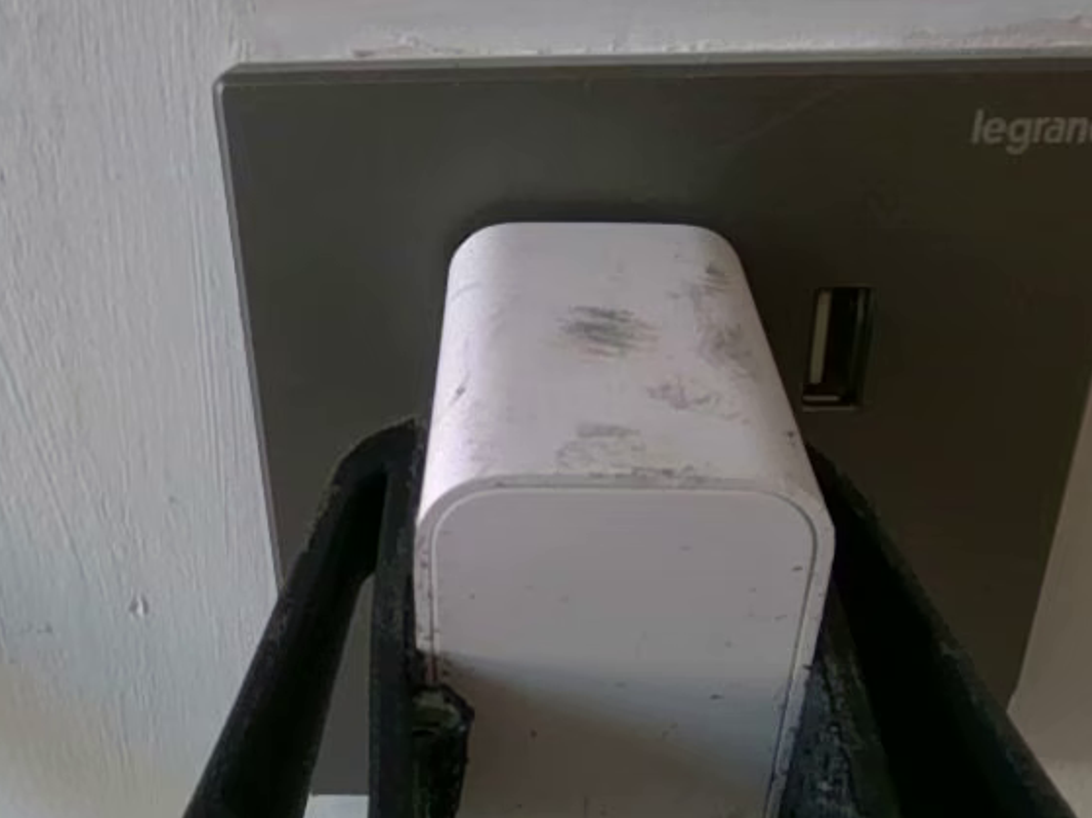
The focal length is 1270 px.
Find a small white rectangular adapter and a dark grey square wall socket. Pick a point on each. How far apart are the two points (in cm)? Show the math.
Small white rectangular adapter: pixel (614, 584), depth ≈ 8.4 cm
Dark grey square wall socket: pixel (983, 254), depth ≈ 11.2 cm
Gap in the image plane ≈ 4.5 cm
Depth gap = 11.2 - 8.4 = 2.8 cm
Total distance = √(gap in the image plane² + depth gap²) = √(4.5² + 2.8²) = 5.3 cm
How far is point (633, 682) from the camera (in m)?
0.089
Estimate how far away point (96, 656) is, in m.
0.153
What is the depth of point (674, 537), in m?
0.082
